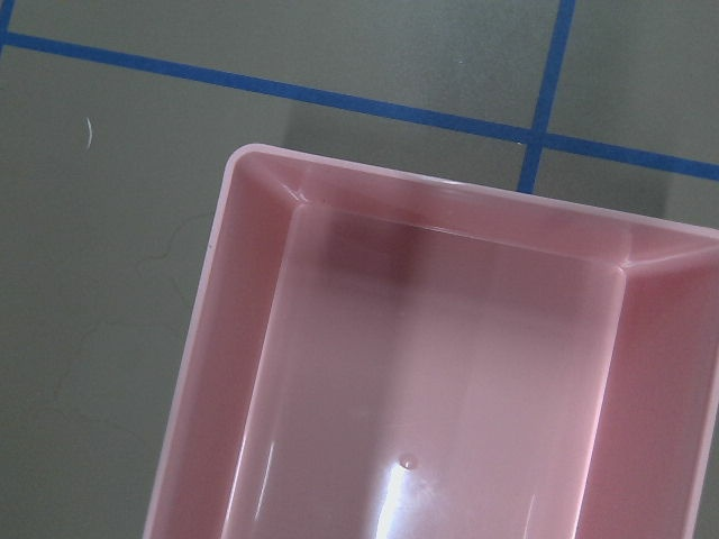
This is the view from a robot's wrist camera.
Operator: How far away does the surface at column 494, row 64 sit from the point where this was shot (cm)? Roughly is fine.
Robot: From the viewpoint of this photo, the surface at column 494, row 64 is 35 cm away.
Operator: How far away does the surface at column 364, row 494 sit from the point where this was shot (cm)? Roughly is fine.
Robot: From the viewpoint of this photo, the surface at column 364, row 494 is 34 cm away.
Operator: How far away does the surface at column 278, row 510 sit from the point where this was shot (cm)? Roughly is fine.
Robot: From the viewpoint of this photo, the surface at column 278, row 510 is 35 cm away.
Operator: How far away does the surface at column 112, row 502 sit from the point where this was shot (cm)? Roughly is fine.
Robot: From the viewpoint of this photo, the surface at column 112, row 502 is 36 cm away.
Operator: How far away does the surface at column 73, row 298 sit from the point where this was shot (cm)? Roughly is fine.
Robot: From the viewpoint of this photo, the surface at column 73, row 298 is 37 cm away.
Operator: How far away does the surface at column 255, row 204 sit from the point where this was shot (cm)? Roughly is fine.
Robot: From the viewpoint of this photo, the surface at column 255, row 204 is 29 cm away.
